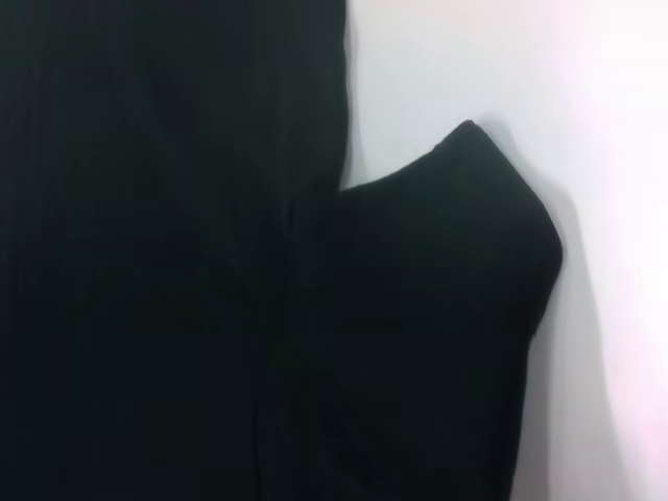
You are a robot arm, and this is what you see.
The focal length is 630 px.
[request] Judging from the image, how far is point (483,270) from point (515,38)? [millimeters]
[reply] 94 mm
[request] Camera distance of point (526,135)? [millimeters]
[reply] 237 mm
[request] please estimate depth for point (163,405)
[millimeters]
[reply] 295 mm
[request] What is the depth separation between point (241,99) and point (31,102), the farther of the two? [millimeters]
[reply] 118 mm
